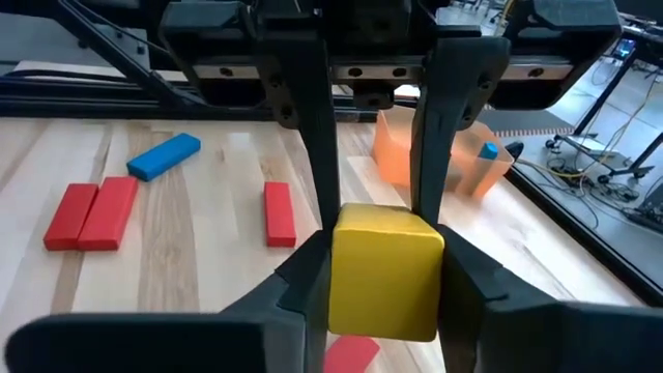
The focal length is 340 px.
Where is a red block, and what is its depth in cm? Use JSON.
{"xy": [102, 233], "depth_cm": 29.5}
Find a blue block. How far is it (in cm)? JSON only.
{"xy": [169, 153], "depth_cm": 40.3}
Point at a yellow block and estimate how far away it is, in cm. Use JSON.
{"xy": [387, 248], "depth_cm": 8.8}
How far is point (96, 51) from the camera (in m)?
0.40
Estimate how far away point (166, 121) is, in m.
0.48
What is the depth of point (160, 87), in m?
0.45
